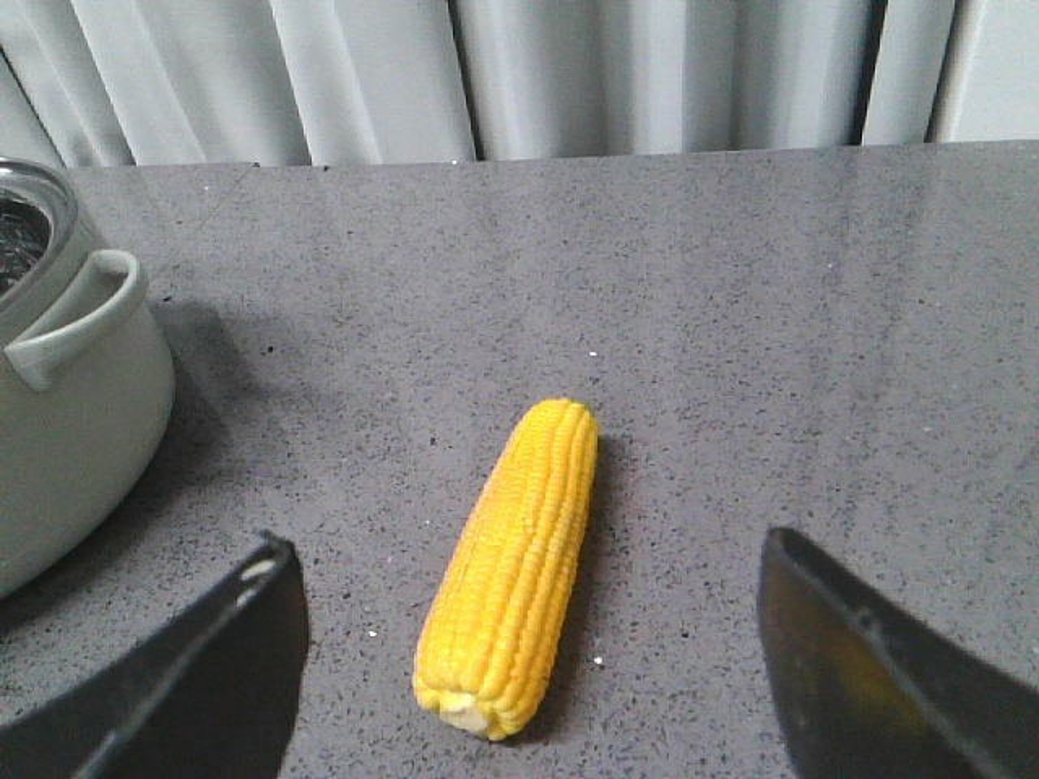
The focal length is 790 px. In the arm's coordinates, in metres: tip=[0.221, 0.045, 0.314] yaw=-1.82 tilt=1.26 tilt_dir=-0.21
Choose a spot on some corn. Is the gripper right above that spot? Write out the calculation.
Corn: at (512, 560)
Where the gripper would land: below the image
Error right in the image ≈ -0.026 m
Error up in the image ≈ 0.121 m
Image right, in the arm's axes = (cos(yaw), sin(yaw)) = (cos(-1.82), sin(-1.82)) = (-0.247, -0.969)
Image up, in the arm's axes = (-sin(yaw), cos(yaw)) = (0.969, -0.247)
Move = error right * image right + error up * image up = -0.026 * (-0.247, -0.969) + 0.121 * (0.969, -0.247) = (0.124, -0.005) m
Target = tip + move = (0.221, 0.045) + (0.124, -0.005) = (0.345, 0.040) m
Distance to move = sqrt(0.124^2 + (-0.005)^2) = 0.124 m
Lined up (within 0.02 m)? 0.124 >= 0.02, so no
